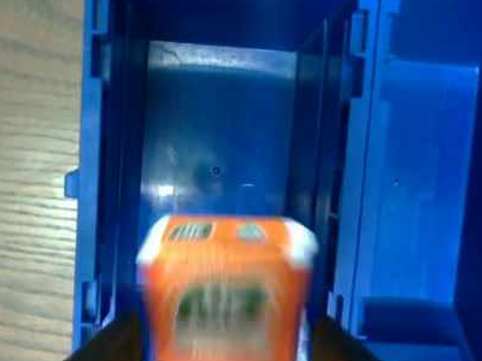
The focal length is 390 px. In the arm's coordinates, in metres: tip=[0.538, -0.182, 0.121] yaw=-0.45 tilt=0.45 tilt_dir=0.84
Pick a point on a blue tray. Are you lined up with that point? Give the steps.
Blue tray: pixel (364, 106)
Where the gripper would land: (203, 247)
Offset right in the picture ≈ 0.048 m
Offset up in the picture ≈ 0.063 m
Picture right, in the arm's axes = (cos(yaw), sin(yaw)) = (cos(-0.45), sin(-0.45)) = (0.900, -0.435)
Picture up, in the arm's axes = (-sin(yaw), cos(yaw)) = (0.435, 0.900)
Move = offset right × picture right + offset up × picture up = 0.048 × (0.900, -0.435) + 0.063 × (0.435, 0.900) = (0.071, 0.036) m
New position = tip + move = (0.538, -0.182) + (0.071, 0.036) = (0.609, -0.146) m
Length of the move = √(0.071² + 0.036²) = 0.080 m
Lined up (within 0.02 m)? 0.080 ≥ 0.02, so no
